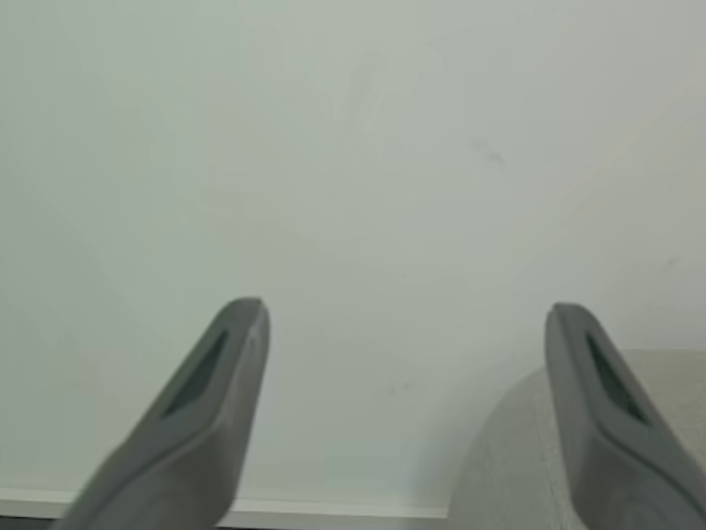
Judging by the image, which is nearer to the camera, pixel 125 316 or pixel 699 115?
pixel 699 115

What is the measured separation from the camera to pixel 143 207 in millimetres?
587

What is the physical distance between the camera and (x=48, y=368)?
0.657 m

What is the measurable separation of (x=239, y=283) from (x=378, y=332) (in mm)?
126

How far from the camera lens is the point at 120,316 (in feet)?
2.069

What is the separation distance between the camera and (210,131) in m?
0.558

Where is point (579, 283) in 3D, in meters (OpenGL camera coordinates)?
(0.191, -0.015, -0.583)

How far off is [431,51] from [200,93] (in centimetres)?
17.7

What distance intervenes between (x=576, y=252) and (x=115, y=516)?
1.776 ft

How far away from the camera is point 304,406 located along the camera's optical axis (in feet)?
2.150

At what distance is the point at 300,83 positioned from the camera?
1.764 ft

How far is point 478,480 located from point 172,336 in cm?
31.1

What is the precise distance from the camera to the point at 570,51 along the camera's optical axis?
0.510 metres

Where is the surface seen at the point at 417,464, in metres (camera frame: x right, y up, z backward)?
(0.061, -0.192, -0.673)

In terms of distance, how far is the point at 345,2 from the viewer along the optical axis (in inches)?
20.16

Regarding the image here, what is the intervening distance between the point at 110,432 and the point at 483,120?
0.448 m

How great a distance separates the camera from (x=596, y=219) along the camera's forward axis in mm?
559

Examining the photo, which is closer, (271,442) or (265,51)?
(265,51)

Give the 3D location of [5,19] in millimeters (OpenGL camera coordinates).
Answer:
(-254, 179, -538)

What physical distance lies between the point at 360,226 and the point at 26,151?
268 mm

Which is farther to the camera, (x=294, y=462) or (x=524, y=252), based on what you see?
(x=294, y=462)
